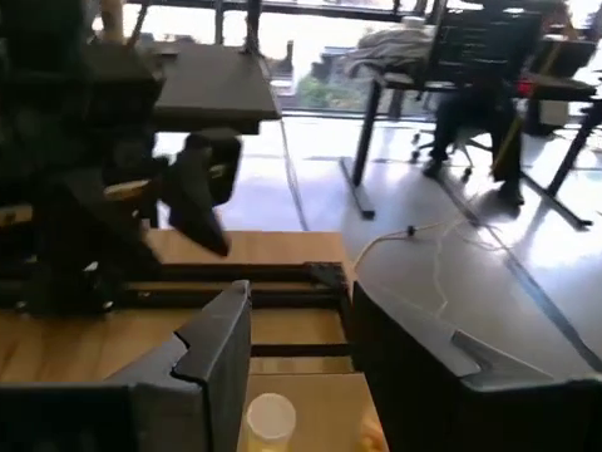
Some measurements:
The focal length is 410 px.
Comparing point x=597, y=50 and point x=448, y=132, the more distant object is point x=448, y=132.
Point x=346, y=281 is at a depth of 60 cm.
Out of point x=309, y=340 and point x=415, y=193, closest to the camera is point x=309, y=340.
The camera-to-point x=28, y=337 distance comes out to 47 cm.
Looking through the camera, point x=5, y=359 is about 44 cm away.
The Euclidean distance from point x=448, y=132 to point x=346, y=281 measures 247 cm.
